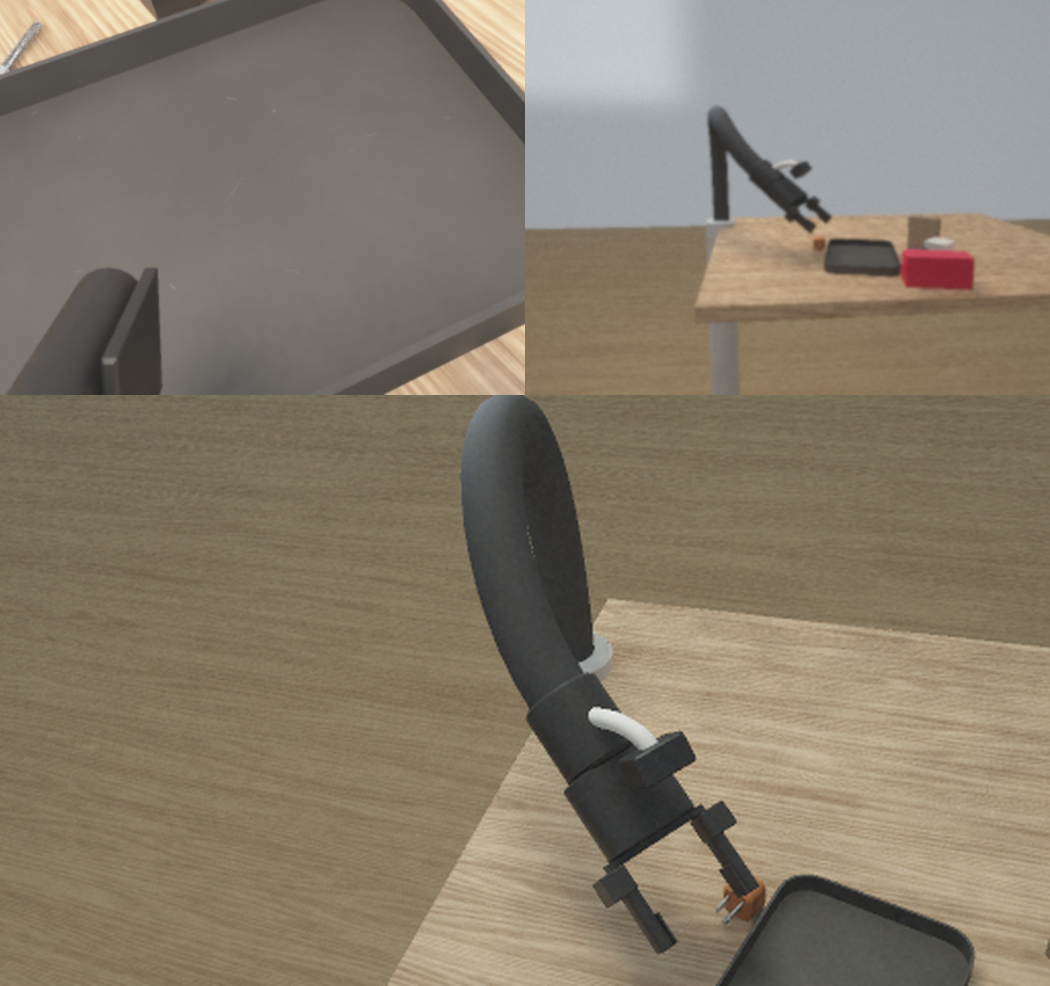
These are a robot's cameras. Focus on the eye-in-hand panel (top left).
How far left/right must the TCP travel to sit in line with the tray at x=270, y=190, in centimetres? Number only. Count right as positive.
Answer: -1.9
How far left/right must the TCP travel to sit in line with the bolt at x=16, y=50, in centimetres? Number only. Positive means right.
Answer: -12.5
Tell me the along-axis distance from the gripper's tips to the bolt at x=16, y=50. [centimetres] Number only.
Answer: 17.5
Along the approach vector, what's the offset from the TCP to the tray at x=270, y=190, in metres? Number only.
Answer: 0.110
